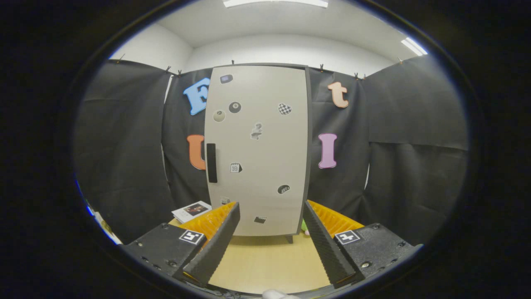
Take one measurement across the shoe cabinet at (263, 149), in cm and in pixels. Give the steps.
True size ~ 36.8 cm
Opposite edges: (201, 147), (310, 152)
Size in pixels = sqrt((310 - 201)**2 + (152 - 147)**2) = 109 px
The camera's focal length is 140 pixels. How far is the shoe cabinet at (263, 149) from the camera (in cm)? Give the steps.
Depth = focal length * true size / size in pixels = 140 * 36.8 / 109 = 47.3 cm
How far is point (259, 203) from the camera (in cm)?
46.0
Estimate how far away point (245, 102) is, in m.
0.410
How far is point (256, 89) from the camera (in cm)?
40.7
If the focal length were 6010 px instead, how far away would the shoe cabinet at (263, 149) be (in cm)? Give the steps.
Depth = focal length * true size / size in pixels = 6010 * 36.8 / 109 = 2029.1 cm
